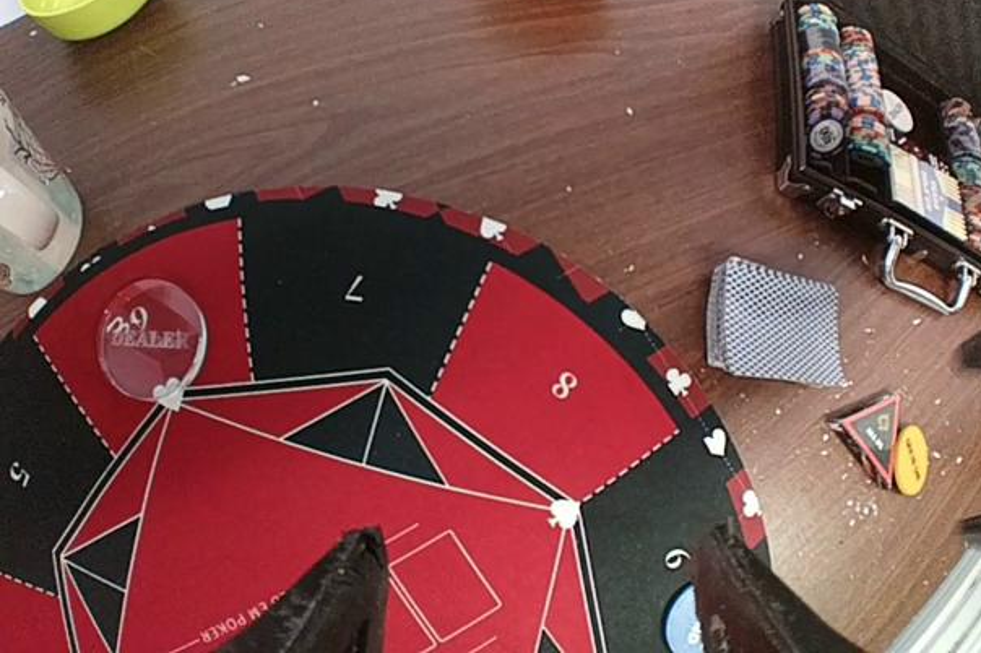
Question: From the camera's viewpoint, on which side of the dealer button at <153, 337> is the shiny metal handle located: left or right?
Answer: Right

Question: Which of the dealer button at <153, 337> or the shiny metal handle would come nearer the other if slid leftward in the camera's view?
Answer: The shiny metal handle

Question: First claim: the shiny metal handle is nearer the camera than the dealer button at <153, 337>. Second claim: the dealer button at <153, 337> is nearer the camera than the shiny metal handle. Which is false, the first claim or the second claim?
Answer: The first claim

